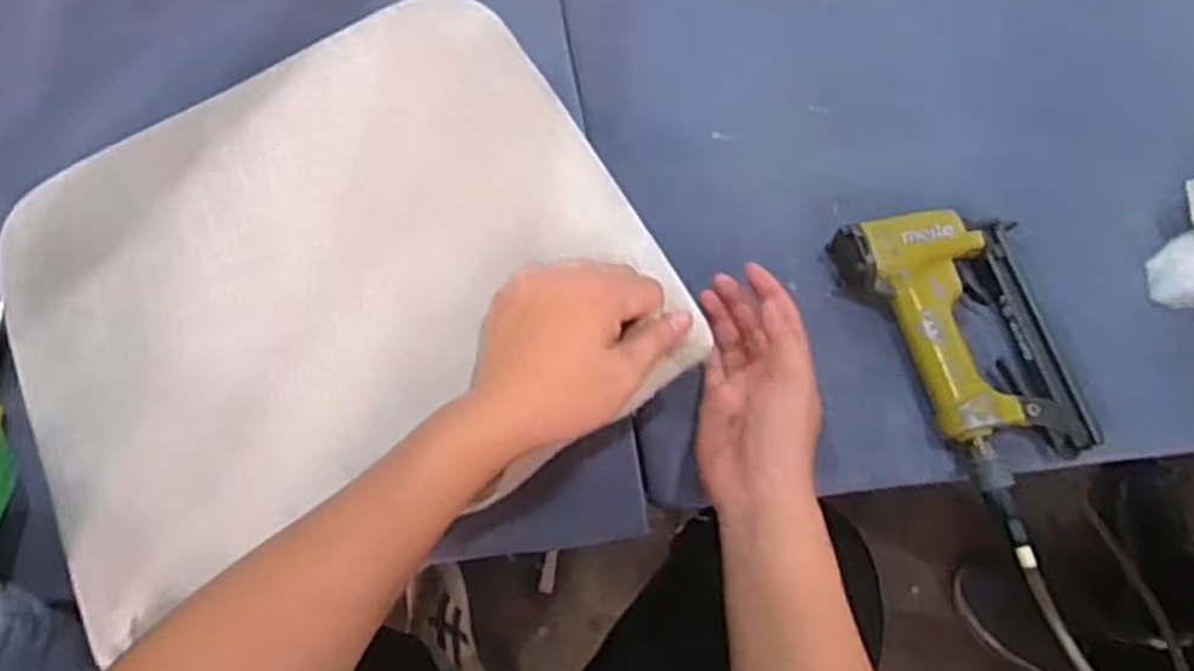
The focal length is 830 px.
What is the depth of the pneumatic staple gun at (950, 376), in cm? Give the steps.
Endpoints: (951, 210), (1058, 454)
True size ~ 19.4 cm
Apparent size = sqrt((1058 - 951)**2 + (454 - 210)**2) = 266 px
Depth = focal length * true size / apparent size = 830 * 19.4 / 266 = 60.5 cm
